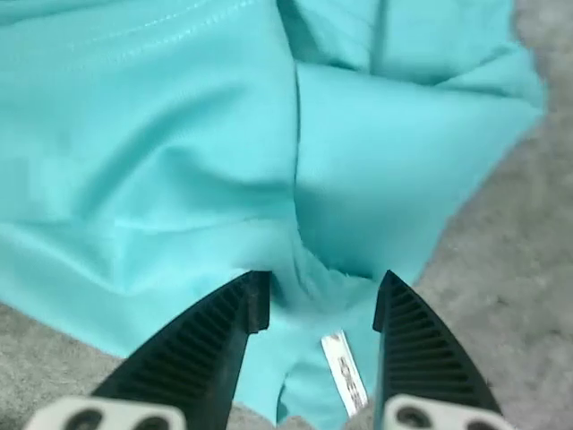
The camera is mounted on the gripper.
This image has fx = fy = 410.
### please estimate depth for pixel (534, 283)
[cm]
19

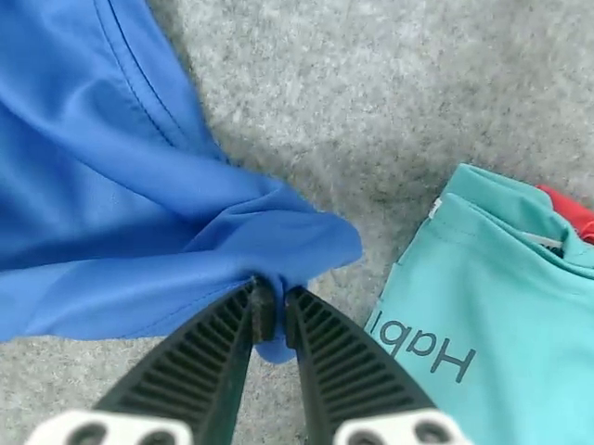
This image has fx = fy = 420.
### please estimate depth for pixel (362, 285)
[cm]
22

